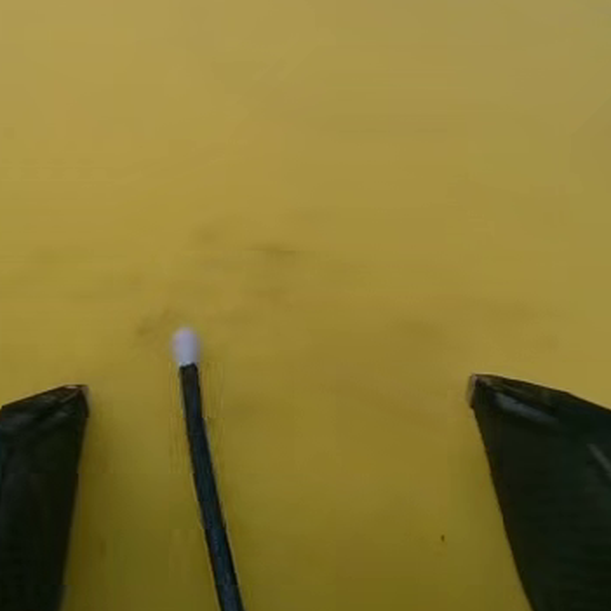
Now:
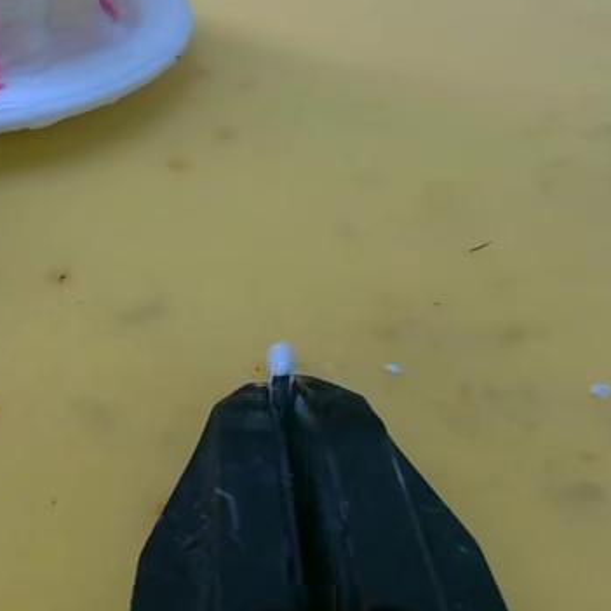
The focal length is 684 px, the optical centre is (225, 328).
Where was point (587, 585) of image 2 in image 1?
out of view
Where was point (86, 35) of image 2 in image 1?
out of view
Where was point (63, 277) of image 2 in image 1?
out of view
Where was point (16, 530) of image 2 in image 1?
out of view
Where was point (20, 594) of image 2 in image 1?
out of view
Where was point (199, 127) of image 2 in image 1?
out of view
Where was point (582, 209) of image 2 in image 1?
hidden
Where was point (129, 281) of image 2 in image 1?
out of view
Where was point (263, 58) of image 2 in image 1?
out of view
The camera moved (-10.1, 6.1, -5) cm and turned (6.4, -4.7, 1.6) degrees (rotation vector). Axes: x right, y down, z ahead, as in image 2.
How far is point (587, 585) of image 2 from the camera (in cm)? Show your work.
In image 1: out of view, so can't triangulate
Estimated depth: about 9.2 cm
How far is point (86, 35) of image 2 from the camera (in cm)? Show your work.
In image 1: out of view, so can't triangulate
Estimated depth: about 16.1 cm
